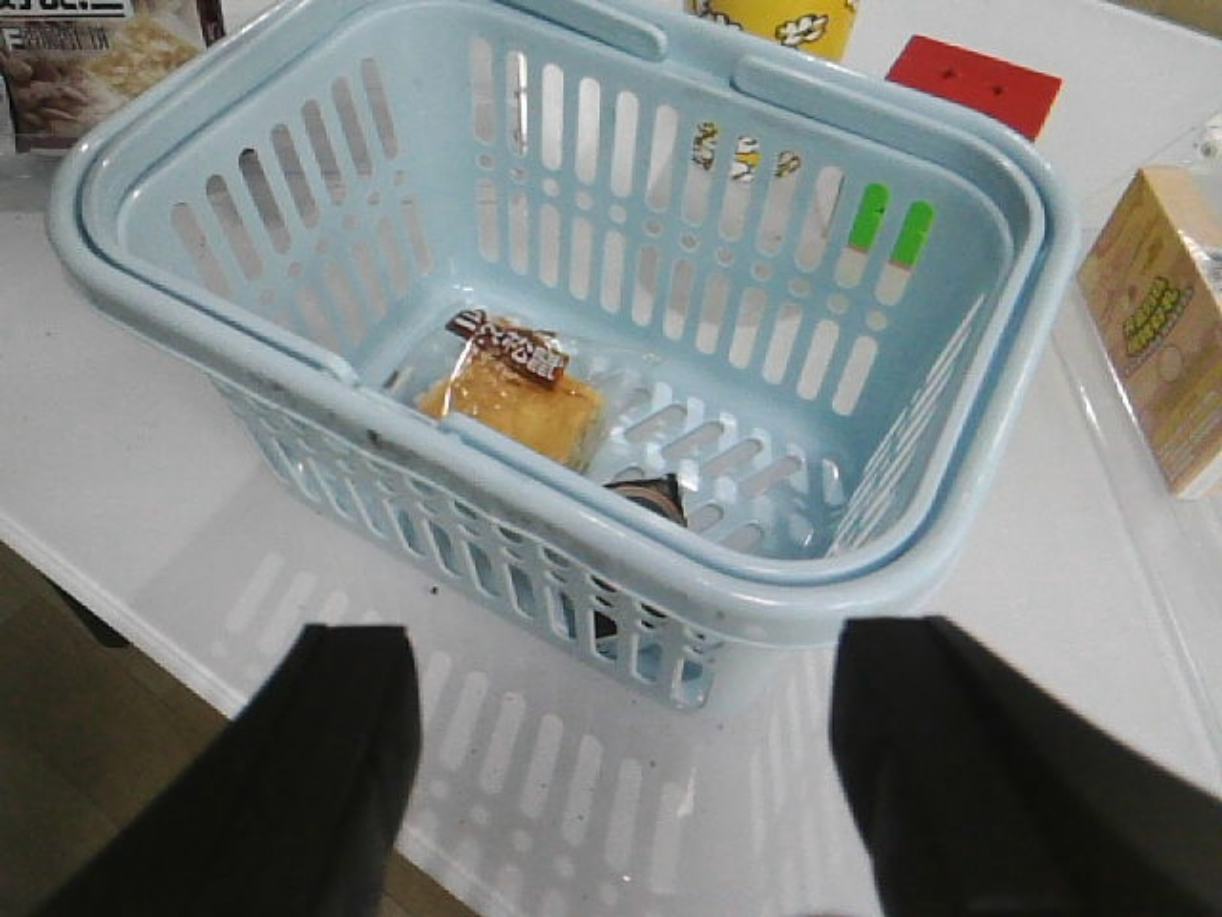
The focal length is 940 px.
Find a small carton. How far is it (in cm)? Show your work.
Position in the image: (1152, 272)
Endpoints: (1150, 167), (1150, 447)
Apparent span = 447 - 167 = 280 px
Real span ~ 14.6 cm
Depth = focal length * real span / apparent span = 940 * 14.6 / 280 = 49.0 cm
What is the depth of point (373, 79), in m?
0.425
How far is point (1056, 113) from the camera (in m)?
0.664
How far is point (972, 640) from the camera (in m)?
0.103
